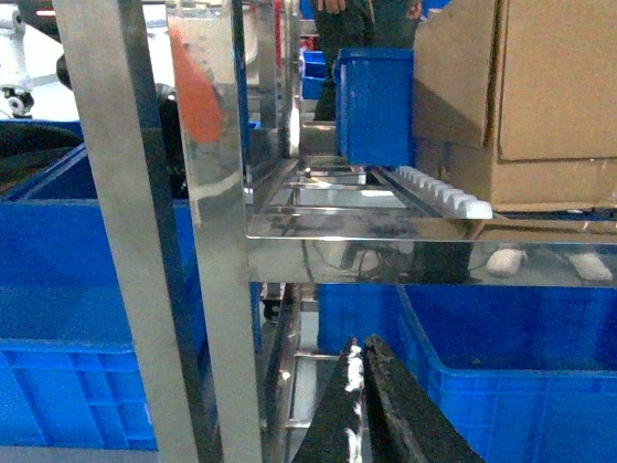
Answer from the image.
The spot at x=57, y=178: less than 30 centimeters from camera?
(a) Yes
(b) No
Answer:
b
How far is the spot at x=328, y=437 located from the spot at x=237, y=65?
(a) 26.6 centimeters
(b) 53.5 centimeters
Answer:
a
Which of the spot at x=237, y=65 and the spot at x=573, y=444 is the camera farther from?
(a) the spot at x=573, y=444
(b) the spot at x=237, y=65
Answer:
a
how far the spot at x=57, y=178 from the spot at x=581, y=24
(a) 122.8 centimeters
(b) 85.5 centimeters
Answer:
b
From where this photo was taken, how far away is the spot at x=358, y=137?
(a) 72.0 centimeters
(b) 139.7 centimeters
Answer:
a
